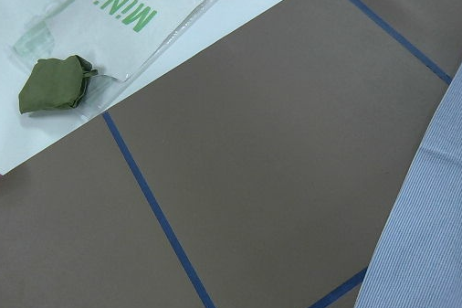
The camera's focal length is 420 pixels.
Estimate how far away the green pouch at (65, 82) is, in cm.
81.5
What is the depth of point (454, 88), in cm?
53.1
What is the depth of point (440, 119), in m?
0.516
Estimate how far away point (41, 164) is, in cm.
60.9
